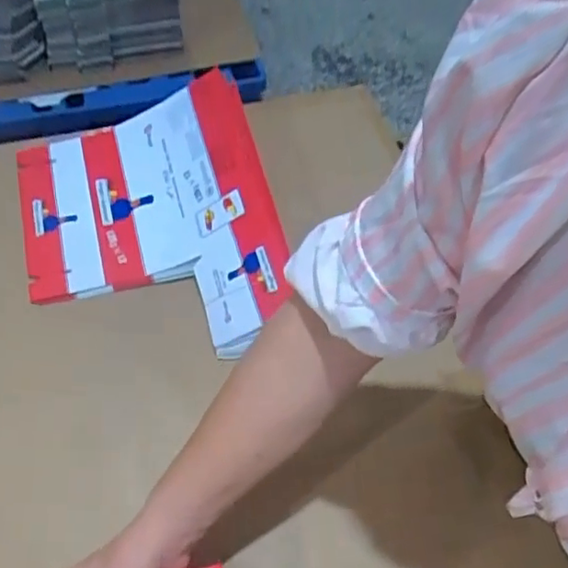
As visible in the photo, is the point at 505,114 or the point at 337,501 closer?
the point at 505,114

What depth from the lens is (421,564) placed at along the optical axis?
569 mm

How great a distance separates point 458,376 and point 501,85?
1.548 feet

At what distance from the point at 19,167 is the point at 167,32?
1257mm

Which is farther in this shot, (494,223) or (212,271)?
(212,271)

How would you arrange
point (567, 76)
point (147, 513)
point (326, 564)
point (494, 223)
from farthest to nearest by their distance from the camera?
1. point (326, 564)
2. point (147, 513)
3. point (494, 223)
4. point (567, 76)

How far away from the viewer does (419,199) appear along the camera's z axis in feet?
1.065

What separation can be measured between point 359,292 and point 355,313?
1.4 centimetres

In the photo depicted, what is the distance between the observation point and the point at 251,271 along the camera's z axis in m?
0.656

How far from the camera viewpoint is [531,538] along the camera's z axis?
0.576 metres

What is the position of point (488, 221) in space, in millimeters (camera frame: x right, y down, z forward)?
(92, -28, 279)

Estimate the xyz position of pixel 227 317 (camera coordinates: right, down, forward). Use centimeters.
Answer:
(-6.1, 3.6, 65.3)

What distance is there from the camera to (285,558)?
22.15 inches

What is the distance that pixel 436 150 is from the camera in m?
0.287

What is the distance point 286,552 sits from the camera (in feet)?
1.851

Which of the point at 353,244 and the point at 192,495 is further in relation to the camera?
the point at 192,495

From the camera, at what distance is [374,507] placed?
58.4 centimetres

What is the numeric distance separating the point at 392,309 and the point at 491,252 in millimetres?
101

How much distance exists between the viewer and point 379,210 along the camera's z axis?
14.51 inches

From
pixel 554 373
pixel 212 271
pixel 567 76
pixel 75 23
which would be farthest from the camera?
pixel 75 23

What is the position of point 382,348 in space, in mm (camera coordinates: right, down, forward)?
(64, 42, 401)

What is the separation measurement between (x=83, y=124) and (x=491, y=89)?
6.068ft

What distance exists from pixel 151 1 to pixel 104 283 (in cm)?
140.9
